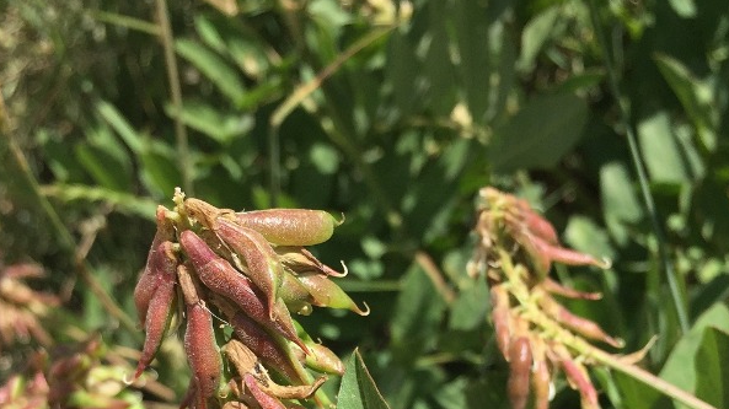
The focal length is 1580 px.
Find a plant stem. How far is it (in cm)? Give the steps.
Location: (64, 233)
Edge pixels: (5, 128), (133, 332)
Size in the image = √((133 − 5)² + (332 − 128)²) = 241 px
Actual size ≈ 4.3 cm
Distance from the camera = focal length × actual size / size in the image = 1580 × 4.3 / 241 = 28.2 cm
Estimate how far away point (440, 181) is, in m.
0.27
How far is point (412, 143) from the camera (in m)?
0.27
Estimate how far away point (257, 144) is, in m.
0.29
